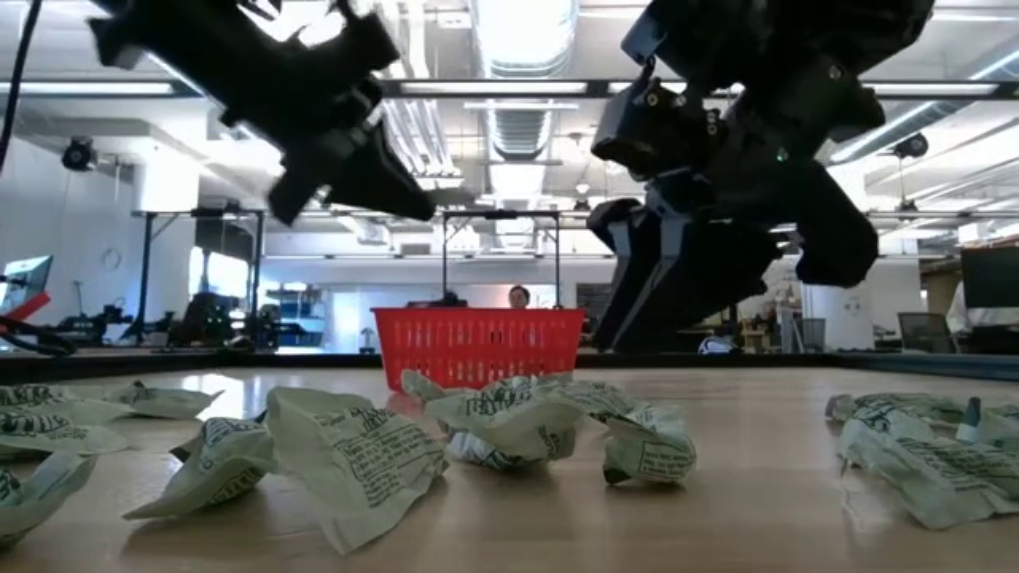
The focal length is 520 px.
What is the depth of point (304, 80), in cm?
31.5
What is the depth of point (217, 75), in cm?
30.9
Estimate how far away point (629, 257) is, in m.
0.30
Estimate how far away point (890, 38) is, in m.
0.30
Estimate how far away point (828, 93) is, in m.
0.28
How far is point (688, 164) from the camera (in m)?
0.27
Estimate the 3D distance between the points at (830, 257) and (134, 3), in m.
0.38
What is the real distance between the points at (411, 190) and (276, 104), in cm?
10.1
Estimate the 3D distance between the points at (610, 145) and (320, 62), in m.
0.18
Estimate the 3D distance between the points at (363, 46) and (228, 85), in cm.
8.4
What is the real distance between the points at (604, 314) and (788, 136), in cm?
13.7
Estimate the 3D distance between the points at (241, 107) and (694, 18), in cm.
27.2
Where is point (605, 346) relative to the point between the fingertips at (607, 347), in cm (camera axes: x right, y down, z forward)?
0.1, 0.0, 1.1
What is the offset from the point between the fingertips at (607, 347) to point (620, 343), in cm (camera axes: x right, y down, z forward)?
0.4, -0.4, -1.5
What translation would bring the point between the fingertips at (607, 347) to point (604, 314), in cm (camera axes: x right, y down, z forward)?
0.1, -1.8, 1.3
